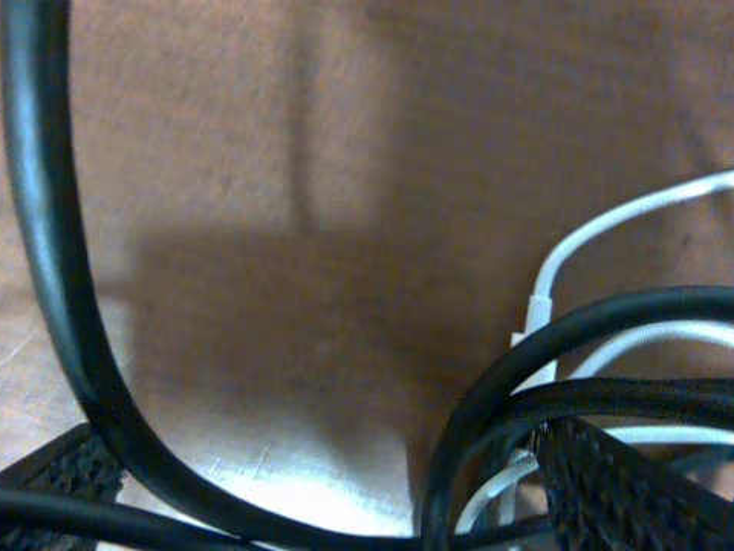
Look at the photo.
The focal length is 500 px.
1. is the point at x=381, y=52 closer than 20 centimetres to the camera
Return JSON.
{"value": true}
2. The point at x=563, y=498 is how far from the camera (centimetres)? Roughly is fine. Return JSON.
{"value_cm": 9}
3. Let me know the depth of the point at x=337, y=342. I need it in centimetres. Roughly is fine. Return JSON.
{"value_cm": 11}
4. Straight-line distance, the point at x=563, y=498 to the point at x=629, y=498 (centimetres)? Roughly is fine. Return JSON.
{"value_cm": 2}
